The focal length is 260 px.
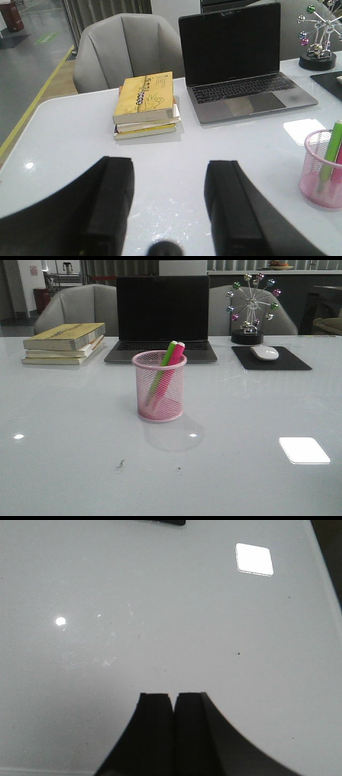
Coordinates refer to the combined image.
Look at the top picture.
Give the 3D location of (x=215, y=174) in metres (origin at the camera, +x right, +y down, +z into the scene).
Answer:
(0.017, 0.022, 0.101)

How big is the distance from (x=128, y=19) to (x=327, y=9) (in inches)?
30.81

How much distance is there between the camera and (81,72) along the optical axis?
3.325ft

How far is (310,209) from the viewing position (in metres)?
0.42

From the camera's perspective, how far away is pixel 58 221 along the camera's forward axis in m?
0.07

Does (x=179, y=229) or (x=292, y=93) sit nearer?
(x=179, y=229)

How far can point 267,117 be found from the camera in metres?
0.65

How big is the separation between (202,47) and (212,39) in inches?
1.44

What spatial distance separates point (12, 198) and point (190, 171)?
14.03 inches

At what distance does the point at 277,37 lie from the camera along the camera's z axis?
0.79 meters

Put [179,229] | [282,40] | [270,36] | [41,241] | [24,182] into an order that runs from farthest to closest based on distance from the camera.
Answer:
[282,40] > [270,36] > [24,182] > [179,229] > [41,241]

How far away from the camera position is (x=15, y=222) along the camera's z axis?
0.07 meters

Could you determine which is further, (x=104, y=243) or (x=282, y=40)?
(x=282, y=40)

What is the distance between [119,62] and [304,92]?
2.398ft

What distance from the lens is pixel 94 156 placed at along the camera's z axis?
1.983ft

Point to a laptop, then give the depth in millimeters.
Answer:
(241, 70), 816 millimeters

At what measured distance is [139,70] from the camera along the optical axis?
1164 millimetres

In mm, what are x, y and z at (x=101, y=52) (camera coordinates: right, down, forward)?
(-286, -264, 1082)
